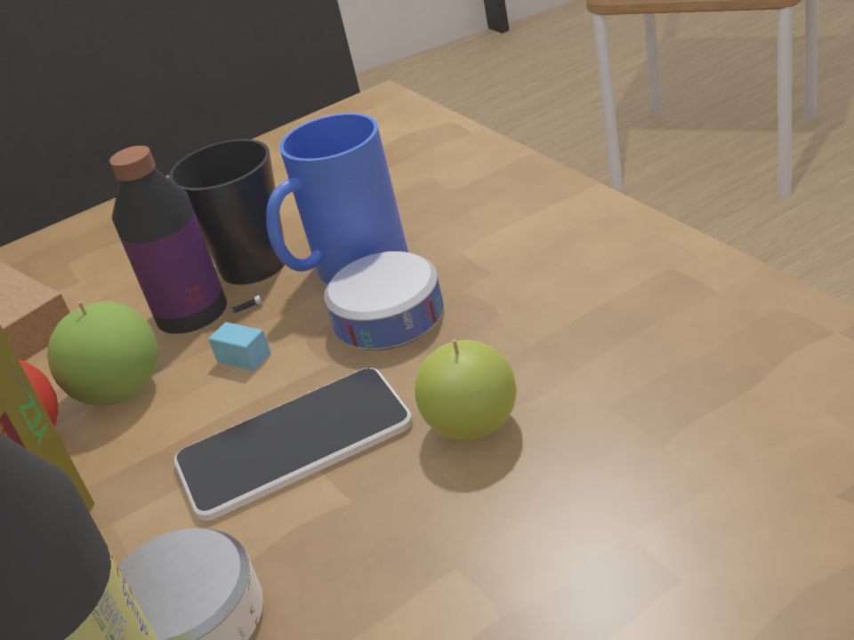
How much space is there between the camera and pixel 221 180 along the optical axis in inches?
35.02

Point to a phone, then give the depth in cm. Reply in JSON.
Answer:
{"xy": [290, 443], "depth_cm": 68.9}

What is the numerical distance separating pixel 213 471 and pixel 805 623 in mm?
365

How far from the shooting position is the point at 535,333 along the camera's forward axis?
0.75 m

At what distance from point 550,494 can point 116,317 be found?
1.096 feet

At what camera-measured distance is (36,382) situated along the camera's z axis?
725 mm

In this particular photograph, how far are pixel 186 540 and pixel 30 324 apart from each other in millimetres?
329

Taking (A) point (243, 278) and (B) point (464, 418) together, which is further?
(A) point (243, 278)

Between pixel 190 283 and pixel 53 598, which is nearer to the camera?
pixel 53 598

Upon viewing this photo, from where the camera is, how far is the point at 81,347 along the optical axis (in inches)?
28.81

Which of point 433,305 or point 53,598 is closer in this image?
point 53,598

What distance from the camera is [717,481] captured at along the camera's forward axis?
60.2 centimetres

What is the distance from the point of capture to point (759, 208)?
7.590 feet

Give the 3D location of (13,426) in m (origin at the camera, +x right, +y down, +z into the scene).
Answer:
(-0.240, 0.062, 0.615)

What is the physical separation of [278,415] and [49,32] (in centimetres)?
58.1

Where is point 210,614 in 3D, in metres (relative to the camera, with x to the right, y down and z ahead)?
(-0.112, 0.153, 0.549)

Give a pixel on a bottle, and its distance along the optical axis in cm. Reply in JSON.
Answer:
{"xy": [165, 244], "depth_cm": 79.1}

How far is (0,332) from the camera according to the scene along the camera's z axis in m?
0.61

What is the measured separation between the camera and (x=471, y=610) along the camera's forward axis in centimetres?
56.2
